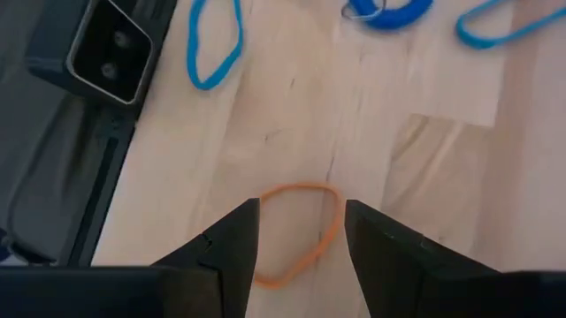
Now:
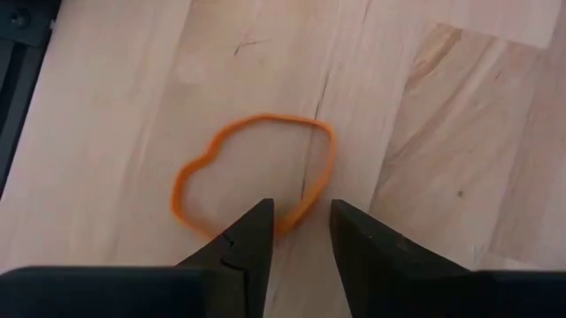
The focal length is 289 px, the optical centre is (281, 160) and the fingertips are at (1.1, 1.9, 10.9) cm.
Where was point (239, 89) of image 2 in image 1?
[269, 166]
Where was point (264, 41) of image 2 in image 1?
[286, 130]
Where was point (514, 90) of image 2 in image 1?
[472, 157]
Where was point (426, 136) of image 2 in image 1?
[410, 194]
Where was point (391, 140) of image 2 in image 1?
[383, 198]
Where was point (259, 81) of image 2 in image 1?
[284, 159]
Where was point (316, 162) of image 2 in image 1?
[328, 216]
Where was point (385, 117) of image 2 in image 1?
[377, 181]
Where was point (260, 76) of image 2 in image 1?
[284, 156]
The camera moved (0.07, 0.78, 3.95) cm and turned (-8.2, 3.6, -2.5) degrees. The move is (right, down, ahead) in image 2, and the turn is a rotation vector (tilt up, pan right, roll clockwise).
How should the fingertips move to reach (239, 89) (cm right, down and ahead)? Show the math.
In image 1: (269, 166)
Lens distortion: small
Without the rotation = (269, 166) rotated by (8.2, -3.6, 2.5) degrees = (251, 123)
Parallax in y = 123 − 89 = 34 px
Pixels from centre = 123 − 160 = -37 px
Depth = (focal length × move down − pixels from centre × move ahead) ÷ parallax = (289 × 0.78 − (-37) × 3.95) ÷ 34 = (225.42 − (-146.15)) ÷ 34 = 371.57 ÷ 34 = 10.9 cm
Right of the camera = (x − centre x) × depth ÷ focal length = (239 − 281) × 10.9 ÷ 289 = -1.6 cm
Down from the camera = (y − centre y) × depth ÷ focal length = (89 − 160) × 10.9 ÷ 289 = -2.7 cm
Offset = (right, down, depth) − fingertips = (-1.6, -2.7, 10.9) − (1.1, 1.9, 10.9) = (-2.7, -4.6, 0.0) cm
Would the fingertips close on that exact spot? no
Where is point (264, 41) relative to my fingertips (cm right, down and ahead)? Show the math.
In image 1: (286, 130)
Lens distortion: small
Without the rotation = (286, 130) rotated by (8.2, -3.6, 2.5) degrees = (270, 87)
Parallax in y = 87 − 41 = 46 px
Pixels from centre = 87 − 160 = -73 px
Depth = (focal length × move down − pixels from centre × move ahead) ÷ parallax = (289 × 0.78 − (-73) × 3.95) ÷ 46 = (225.42 − (-288.35)) ÷ 46 = 513.77 ÷ 46 = 11.2 cm
Right of the camera = (x − centre x) × depth ÷ focal length = (264 − 281) × 11.2 ÷ 289 = -0.7 cm
Down from the camera = (y − centre y) × depth ÷ focal length = (41 − 160) × 11.2 ÷ 289 = -4.6 cm
Offset = (right, down, depth) − fingertips = (-0.7, -4.6, 11.2) − (1.1, 1.9, 10.9) = (-1.8, -6.5, 0.3) cm
Would the fingertips close on that exact spot? no
